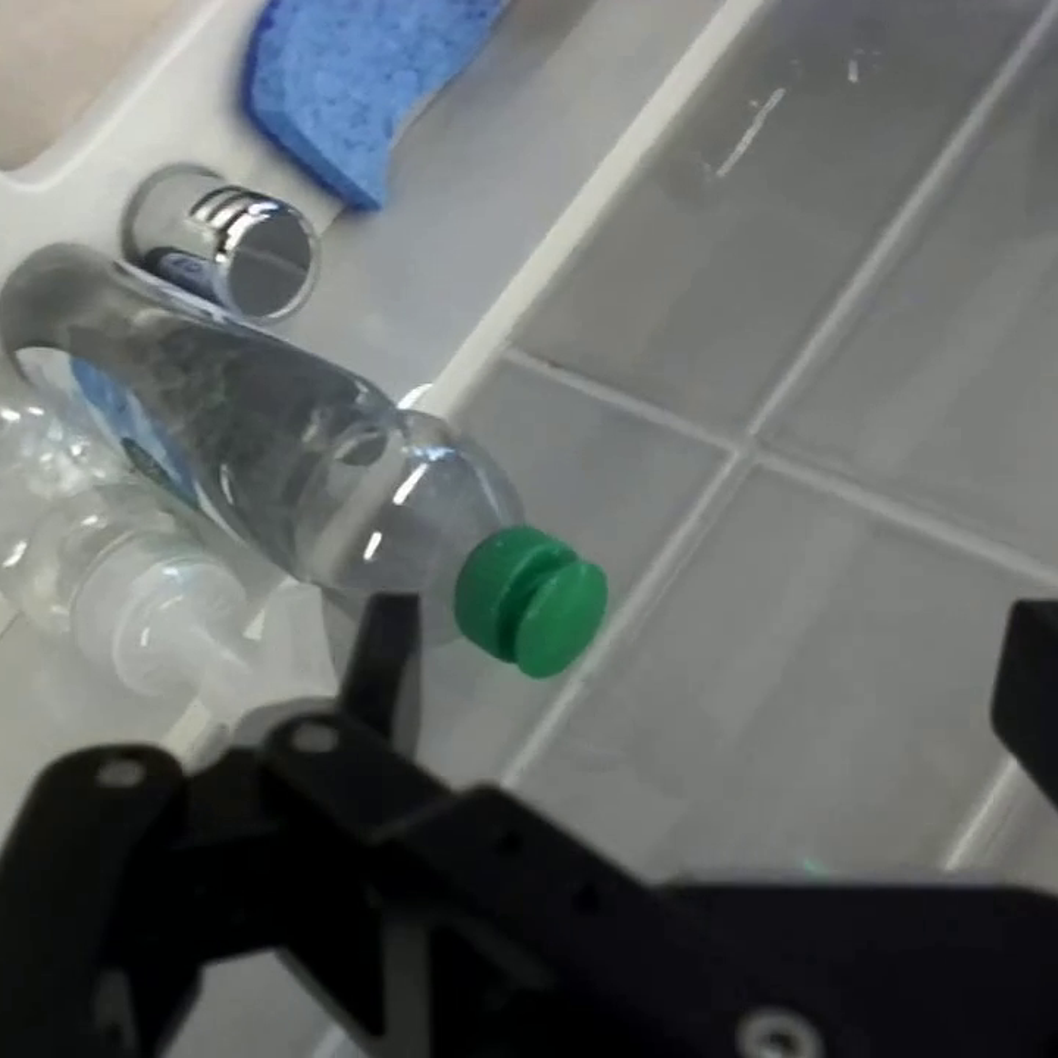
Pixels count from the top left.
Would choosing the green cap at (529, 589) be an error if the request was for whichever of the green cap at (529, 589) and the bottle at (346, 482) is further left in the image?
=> yes
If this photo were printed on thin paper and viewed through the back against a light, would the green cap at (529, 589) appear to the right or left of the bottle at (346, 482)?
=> left
